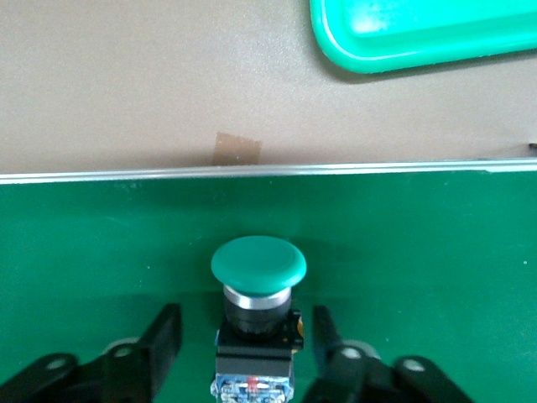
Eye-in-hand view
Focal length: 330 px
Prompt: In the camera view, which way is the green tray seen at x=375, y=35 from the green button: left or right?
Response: right

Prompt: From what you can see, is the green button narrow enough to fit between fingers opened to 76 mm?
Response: yes

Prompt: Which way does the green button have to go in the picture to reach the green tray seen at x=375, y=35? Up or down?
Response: up

